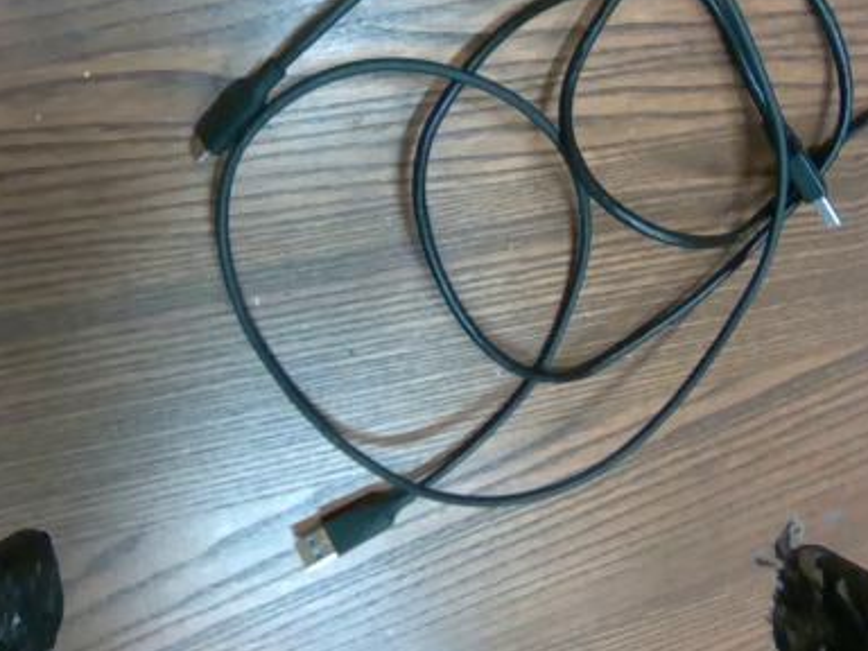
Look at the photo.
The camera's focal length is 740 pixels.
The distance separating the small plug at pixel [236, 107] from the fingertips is 7.0 in.
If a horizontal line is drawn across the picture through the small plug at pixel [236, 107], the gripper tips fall below it.
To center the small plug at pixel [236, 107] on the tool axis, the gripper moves 2.3 in to the left and 1.2 in up.
